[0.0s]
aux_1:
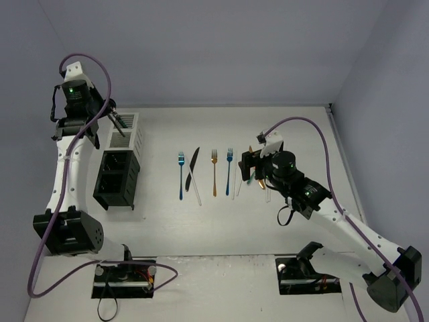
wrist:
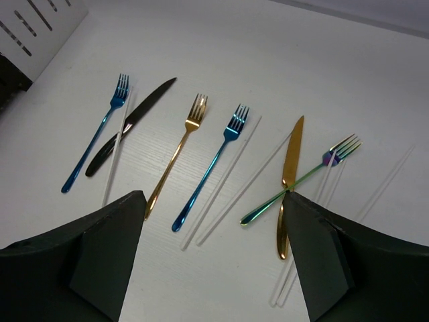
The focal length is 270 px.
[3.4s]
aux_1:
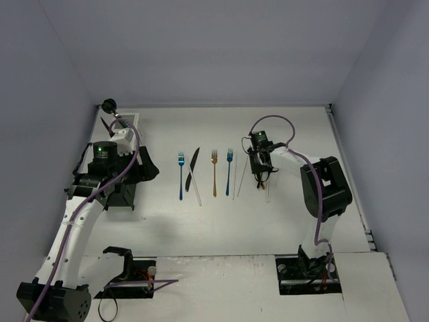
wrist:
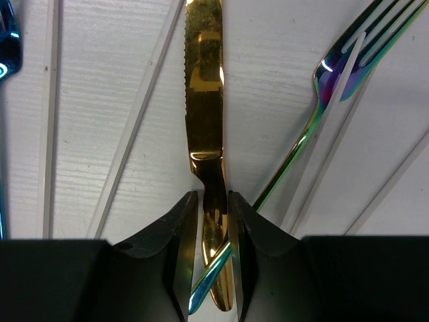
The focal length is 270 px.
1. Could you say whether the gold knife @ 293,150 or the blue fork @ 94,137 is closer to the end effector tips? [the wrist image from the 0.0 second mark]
The gold knife.
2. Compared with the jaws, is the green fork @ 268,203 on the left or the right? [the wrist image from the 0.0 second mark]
Right.
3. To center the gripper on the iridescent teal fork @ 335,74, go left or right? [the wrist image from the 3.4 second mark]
Right.
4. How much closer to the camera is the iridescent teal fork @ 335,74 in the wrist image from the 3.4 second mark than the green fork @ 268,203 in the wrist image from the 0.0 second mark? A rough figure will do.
238 millimetres.
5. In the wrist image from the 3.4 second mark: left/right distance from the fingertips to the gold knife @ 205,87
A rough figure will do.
4 millimetres left.
